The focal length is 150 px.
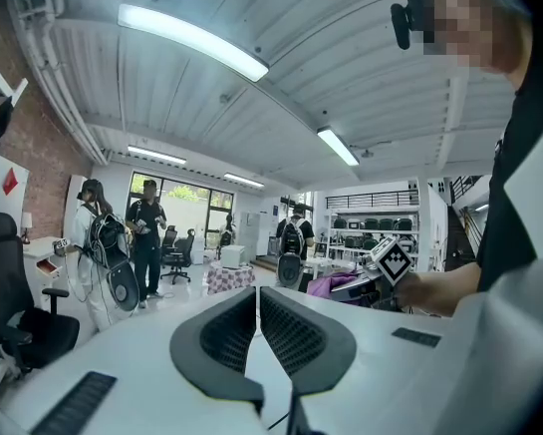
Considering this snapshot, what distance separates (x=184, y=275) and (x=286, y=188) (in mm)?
4176

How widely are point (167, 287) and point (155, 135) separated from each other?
2.96m

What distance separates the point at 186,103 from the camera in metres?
1.66

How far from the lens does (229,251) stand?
2.00 metres

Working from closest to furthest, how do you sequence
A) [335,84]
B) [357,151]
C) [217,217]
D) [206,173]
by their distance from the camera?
[335,84] → [357,151] → [206,173] → [217,217]

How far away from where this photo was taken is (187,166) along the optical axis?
4061mm

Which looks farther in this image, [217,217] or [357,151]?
[217,217]

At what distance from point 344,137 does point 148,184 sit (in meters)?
3.17

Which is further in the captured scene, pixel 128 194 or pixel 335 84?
pixel 128 194

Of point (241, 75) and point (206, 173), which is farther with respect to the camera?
point (206, 173)

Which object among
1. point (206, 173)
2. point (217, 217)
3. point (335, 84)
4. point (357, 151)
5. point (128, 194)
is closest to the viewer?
point (335, 84)

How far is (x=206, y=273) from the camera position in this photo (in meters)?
3.61

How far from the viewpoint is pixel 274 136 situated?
2543 mm

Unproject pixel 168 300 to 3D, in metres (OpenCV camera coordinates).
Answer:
(-1.645, 1.380, 1.957)

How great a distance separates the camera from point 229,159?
10.842ft

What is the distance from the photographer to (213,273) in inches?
75.34

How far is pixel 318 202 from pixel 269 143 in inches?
178.26

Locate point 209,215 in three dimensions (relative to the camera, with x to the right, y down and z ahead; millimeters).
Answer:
(-2247, -89, 5211)

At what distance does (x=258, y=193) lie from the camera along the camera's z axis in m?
5.92

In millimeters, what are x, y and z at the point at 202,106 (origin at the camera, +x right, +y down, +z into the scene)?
(-974, -1634, 1760)

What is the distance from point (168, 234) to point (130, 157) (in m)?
2.61

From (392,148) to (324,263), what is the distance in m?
2.71

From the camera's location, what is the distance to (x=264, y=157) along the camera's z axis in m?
3.37
